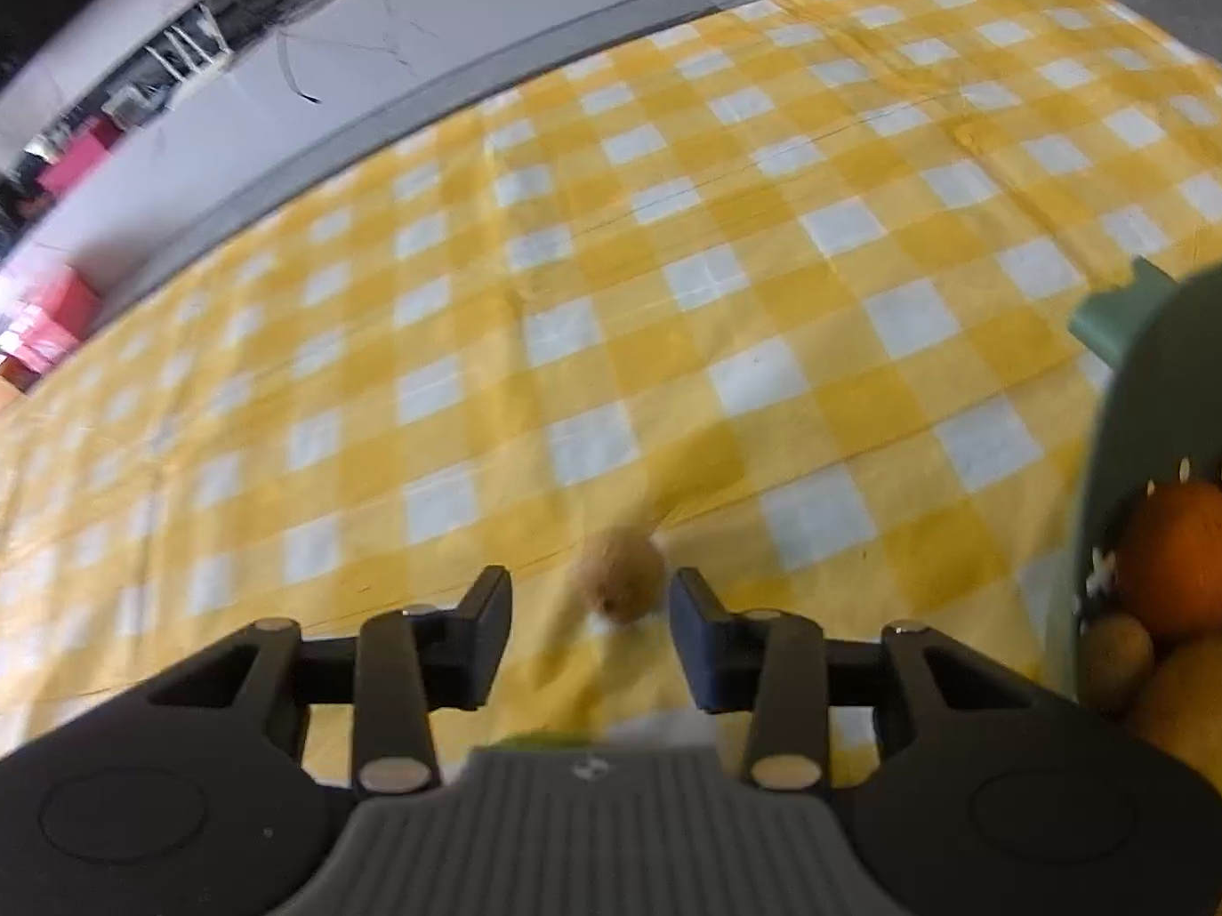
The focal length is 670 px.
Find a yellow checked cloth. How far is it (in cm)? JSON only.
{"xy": [690, 288], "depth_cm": 25.6}
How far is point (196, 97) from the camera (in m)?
1.241
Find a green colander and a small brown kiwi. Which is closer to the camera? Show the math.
Green colander: pixel (1135, 395), depth ≈ 10.6 cm
Small brown kiwi: pixel (617, 574), depth ≈ 18.2 cm
Comparison: 10.6 < 18.2
Closer: green colander
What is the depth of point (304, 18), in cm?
120.6
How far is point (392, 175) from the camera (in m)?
0.387
